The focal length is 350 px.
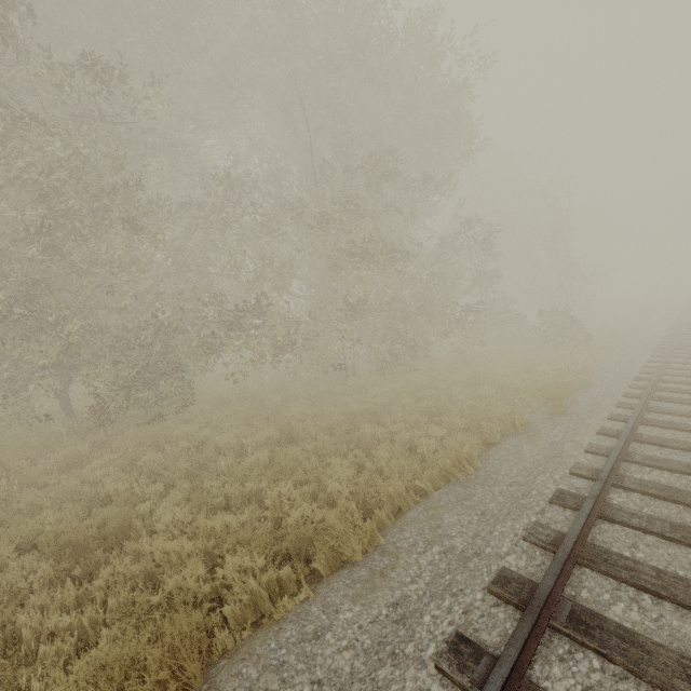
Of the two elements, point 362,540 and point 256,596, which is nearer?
point 256,596

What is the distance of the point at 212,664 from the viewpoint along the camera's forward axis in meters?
3.52

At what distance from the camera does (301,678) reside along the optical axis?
2998 mm

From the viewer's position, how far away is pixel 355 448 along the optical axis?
8.34 metres

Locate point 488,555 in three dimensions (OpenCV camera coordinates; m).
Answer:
(1.67, 2.45, 4.03)

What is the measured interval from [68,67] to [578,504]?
13.0 meters

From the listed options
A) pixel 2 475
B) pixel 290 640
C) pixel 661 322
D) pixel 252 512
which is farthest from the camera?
pixel 661 322

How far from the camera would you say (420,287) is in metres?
15.9

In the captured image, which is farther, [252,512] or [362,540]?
[252,512]

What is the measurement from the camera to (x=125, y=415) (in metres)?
11.5

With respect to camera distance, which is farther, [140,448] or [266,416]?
[266,416]

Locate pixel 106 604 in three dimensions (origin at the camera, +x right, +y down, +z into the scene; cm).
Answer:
(-298, 322, 431)

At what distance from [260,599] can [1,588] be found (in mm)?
3664

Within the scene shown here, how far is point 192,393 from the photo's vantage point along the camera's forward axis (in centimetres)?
1199

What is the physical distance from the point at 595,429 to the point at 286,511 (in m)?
6.40

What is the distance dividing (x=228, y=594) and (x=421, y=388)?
29.2 feet

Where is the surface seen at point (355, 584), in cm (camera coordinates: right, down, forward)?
(12, 273, 394)

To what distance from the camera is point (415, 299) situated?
16.4 meters

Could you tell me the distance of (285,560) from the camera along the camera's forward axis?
5.15 metres

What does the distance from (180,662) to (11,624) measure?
2.82m

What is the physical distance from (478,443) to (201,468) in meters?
6.16

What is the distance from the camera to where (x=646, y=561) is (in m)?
3.74

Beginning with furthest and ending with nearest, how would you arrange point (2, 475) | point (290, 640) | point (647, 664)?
point (2, 475), point (290, 640), point (647, 664)
